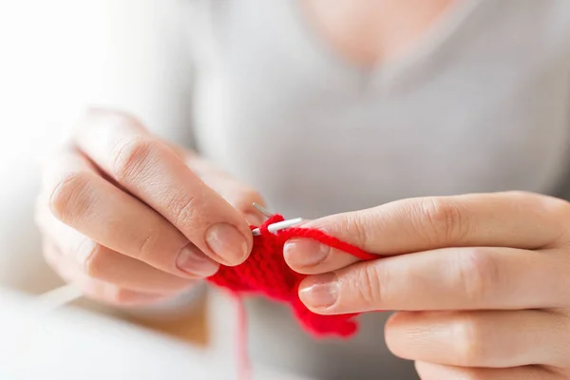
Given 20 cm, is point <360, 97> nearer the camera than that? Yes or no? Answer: No
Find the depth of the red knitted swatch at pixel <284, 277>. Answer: 25.0 cm
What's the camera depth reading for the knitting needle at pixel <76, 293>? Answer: 33.1 cm
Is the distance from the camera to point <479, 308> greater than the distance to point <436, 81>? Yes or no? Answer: No
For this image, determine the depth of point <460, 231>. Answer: 23.6 cm
